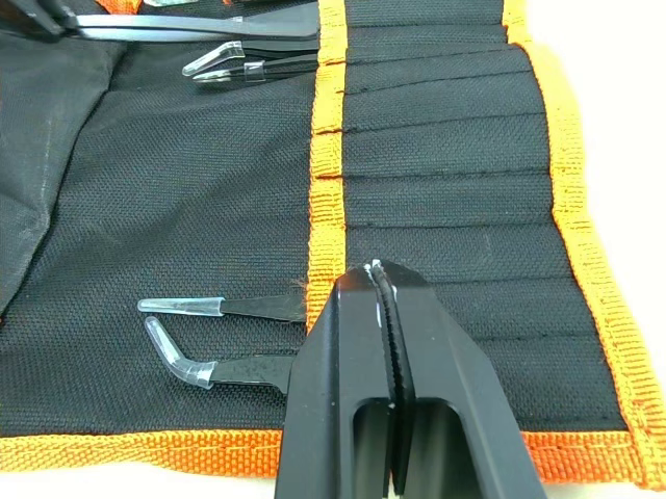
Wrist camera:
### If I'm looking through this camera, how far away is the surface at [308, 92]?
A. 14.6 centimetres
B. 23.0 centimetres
A.

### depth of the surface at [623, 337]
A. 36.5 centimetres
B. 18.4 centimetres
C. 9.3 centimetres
C.

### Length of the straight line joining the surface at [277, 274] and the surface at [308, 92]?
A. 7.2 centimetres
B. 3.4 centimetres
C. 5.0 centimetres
A.

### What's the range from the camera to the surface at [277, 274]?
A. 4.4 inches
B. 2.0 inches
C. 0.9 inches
A.

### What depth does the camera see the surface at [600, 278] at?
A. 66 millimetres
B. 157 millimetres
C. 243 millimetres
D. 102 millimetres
D.

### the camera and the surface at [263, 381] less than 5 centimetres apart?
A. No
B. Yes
A.

